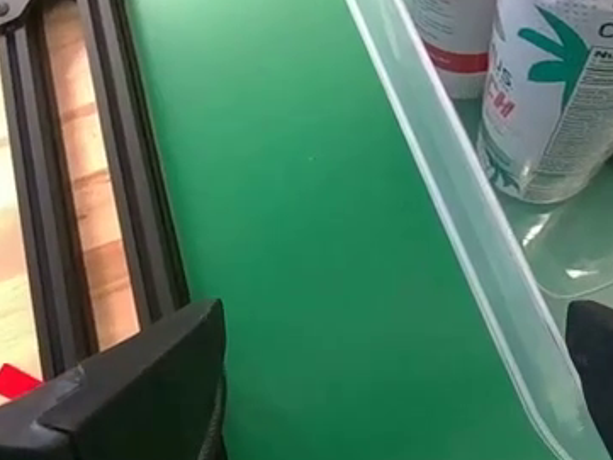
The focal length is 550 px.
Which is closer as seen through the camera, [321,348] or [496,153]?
[496,153]

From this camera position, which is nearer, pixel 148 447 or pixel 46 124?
pixel 148 447

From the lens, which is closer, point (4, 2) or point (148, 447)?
point (148, 447)

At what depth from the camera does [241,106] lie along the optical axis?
12.32 inches

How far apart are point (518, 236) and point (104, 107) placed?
0.773ft

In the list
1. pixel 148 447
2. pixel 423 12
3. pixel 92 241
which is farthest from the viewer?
pixel 92 241

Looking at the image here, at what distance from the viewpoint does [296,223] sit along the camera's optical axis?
0.951 feet

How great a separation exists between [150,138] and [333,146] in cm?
10.6

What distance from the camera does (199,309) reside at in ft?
0.328

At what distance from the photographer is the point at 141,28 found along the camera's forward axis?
0.341 m

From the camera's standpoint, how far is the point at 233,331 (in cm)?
28.5

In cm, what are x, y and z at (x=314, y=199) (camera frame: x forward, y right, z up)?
(29.0, 0.5, 1.6)

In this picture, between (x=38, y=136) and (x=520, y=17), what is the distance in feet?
0.903

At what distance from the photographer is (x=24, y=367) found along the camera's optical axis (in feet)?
0.993

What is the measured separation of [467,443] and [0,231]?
278 millimetres

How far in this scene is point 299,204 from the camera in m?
0.292

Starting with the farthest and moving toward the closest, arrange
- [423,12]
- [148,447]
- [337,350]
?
[337,350]
[423,12]
[148,447]

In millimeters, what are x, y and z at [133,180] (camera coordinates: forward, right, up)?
(309, -94, 27)

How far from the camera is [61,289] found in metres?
0.297

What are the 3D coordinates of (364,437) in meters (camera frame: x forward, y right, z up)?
(0.258, 0.027, -0.097)

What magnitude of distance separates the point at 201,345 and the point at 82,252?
0.797 ft

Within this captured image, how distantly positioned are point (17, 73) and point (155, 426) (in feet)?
1.069

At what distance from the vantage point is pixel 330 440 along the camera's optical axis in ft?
0.857
